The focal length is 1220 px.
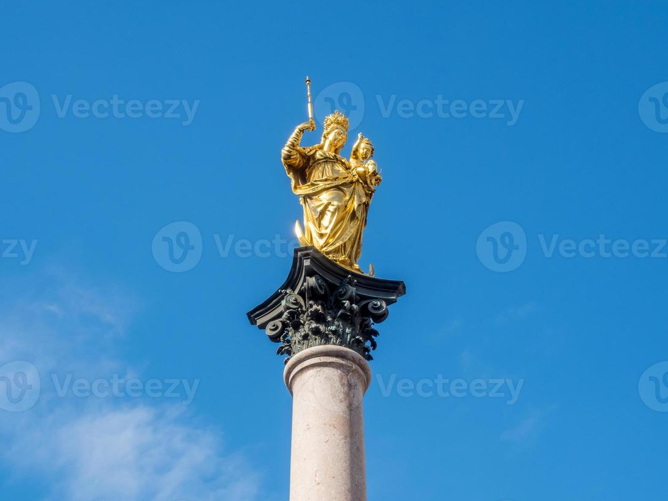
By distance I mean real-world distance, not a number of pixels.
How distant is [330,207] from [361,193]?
781 mm

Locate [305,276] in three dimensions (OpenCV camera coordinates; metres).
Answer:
(-0.48, 0.44, 20.17)

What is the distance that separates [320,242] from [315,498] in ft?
17.2

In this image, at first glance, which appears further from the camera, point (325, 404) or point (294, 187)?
point (294, 187)

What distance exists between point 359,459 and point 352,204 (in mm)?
5335

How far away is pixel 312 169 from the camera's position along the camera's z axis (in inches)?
880

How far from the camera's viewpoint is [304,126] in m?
22.3

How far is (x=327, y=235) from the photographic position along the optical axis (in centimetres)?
2122

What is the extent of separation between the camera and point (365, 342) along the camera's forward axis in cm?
2009

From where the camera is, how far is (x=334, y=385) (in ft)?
62.3

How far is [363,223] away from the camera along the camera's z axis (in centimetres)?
2192

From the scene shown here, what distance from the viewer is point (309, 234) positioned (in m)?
21.5

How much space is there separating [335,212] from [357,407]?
4.14 metres

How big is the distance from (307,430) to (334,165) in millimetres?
5847

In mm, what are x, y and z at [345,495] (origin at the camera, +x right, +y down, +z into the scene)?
(168, 3549, 17550)

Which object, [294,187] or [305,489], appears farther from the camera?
[294,187]

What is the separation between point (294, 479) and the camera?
17988 millimetres

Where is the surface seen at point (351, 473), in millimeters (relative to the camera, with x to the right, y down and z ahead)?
(252, 3285, 17897)

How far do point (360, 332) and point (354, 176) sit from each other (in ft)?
11.3

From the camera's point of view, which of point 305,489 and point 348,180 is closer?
point 305,489

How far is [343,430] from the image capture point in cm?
1834
